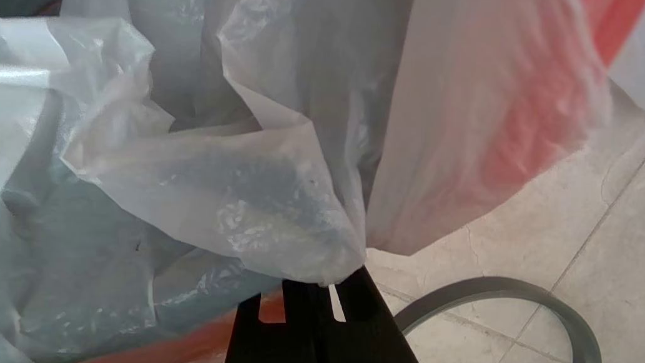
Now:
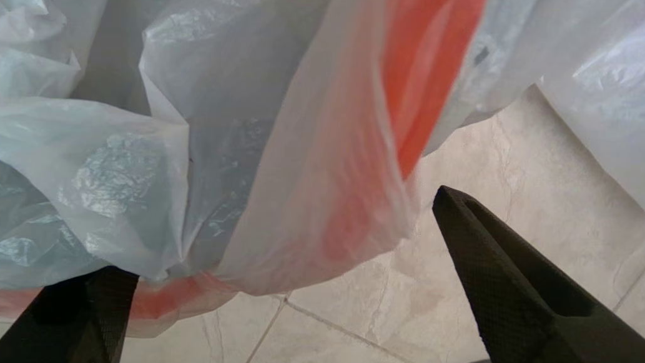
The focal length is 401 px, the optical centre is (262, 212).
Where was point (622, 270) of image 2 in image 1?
[612, 174]
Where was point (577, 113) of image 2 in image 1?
out of view
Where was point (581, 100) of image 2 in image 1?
out of view
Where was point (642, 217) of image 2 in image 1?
[635, 112]
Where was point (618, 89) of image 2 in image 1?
out of view
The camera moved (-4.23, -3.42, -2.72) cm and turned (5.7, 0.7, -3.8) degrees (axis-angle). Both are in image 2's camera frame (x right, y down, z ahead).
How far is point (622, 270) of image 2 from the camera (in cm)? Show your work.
Match in image 1: (612, 174)
Lens distortion: too large to triangulate
Depth ≈ 38.3 cm
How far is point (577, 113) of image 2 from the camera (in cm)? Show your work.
Match in image 1: out of view, so can't triangulate
Depth ≈ 30.8 cm
